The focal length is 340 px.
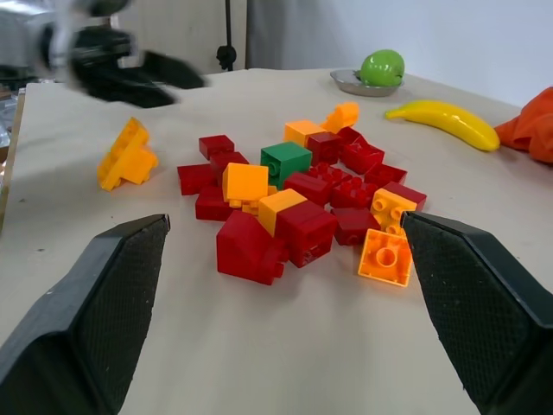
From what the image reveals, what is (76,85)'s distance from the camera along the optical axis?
29.3 cm

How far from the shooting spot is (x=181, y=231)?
26.8 centimetres

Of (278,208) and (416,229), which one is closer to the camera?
(416,229)

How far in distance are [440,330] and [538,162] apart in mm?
456

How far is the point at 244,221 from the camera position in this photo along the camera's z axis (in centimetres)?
22.8

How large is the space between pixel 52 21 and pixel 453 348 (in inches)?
13.54

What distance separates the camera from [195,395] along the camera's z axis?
0.16 m

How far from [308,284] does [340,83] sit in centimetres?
52.1

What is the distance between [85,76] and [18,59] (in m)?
0.05

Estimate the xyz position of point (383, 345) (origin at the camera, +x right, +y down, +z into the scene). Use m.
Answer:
(0.063, 0.079, 0.192)

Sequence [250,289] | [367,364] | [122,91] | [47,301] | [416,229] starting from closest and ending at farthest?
[47,301], [416,229], [367,364], [250,289], [122,91]

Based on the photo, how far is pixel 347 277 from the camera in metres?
0.23

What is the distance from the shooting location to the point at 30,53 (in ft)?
0.90

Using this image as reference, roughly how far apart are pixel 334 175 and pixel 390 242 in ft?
0.32

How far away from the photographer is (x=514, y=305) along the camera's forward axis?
0.198 ft

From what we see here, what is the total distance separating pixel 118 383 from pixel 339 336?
151 millimetres

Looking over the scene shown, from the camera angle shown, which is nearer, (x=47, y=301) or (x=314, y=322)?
(x=47, y=301)

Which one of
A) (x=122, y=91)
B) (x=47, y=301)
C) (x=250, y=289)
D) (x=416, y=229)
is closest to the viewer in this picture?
(x=47, y=301)

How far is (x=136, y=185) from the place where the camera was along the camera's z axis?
1.039 ft

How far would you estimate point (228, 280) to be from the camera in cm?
22.7

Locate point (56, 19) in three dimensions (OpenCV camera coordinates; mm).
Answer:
(-172, -149, 270)

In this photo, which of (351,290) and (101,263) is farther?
(351,290)

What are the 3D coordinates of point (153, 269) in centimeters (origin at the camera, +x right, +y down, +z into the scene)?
(-3.1, 1.6, 8.8)
